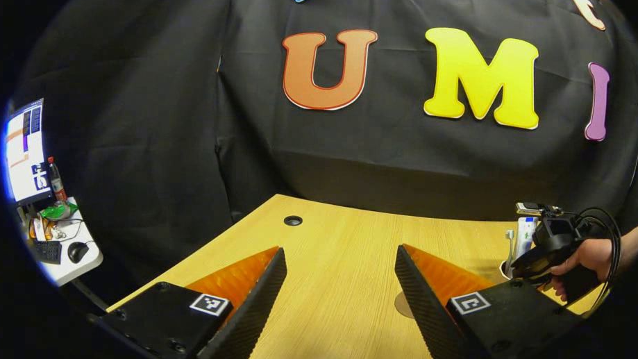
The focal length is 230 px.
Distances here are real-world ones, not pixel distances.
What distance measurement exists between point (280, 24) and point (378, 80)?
39.2 cm

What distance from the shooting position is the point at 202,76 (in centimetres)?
59.3

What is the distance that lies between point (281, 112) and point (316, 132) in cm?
13.1

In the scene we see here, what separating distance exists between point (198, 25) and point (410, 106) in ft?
2.48

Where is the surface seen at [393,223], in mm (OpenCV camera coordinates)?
(194, 134, 550)

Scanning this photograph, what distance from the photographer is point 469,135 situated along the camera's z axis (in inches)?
18.05

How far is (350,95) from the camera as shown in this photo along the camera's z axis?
54.6cm

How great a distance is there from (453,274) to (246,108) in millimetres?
708

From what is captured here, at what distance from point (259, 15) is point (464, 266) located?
0.99 m

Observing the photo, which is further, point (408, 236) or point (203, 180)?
point (203, 180)

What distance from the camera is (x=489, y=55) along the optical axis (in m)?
0.35

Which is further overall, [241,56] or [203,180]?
[203,180]

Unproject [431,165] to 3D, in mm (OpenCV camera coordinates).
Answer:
(290, -37, 522)

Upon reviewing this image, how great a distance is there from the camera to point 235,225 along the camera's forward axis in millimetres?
532

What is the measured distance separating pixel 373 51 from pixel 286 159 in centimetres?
43.7

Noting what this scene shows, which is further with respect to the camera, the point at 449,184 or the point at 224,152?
the point at 224,152

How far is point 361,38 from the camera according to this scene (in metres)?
0.48

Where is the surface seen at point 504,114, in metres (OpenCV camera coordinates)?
(0.467, -0.181, 0.395)

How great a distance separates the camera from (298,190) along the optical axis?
27.55 inches

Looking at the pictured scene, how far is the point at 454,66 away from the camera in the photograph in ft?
1.35

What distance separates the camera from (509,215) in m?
0.48
